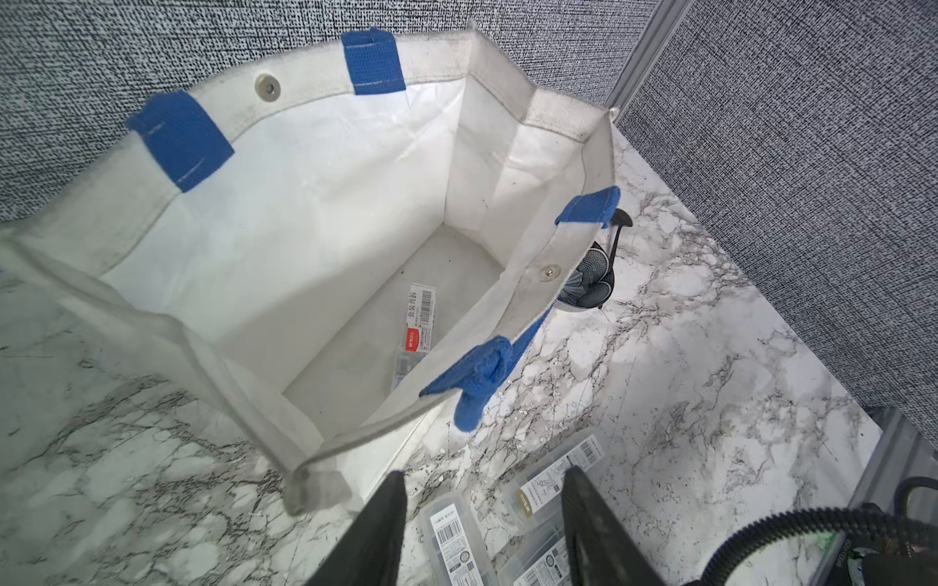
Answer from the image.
<question>Would the bag @ 373,163 remain out ahead of the end effector after it moves 10 centimetres forward? Yes or no?</question>
<answer>Yes.</answer>
<question>to reach the bag @ 373,163 do the jaws go right? Yes or no?</question>
<answer>No.</answer>
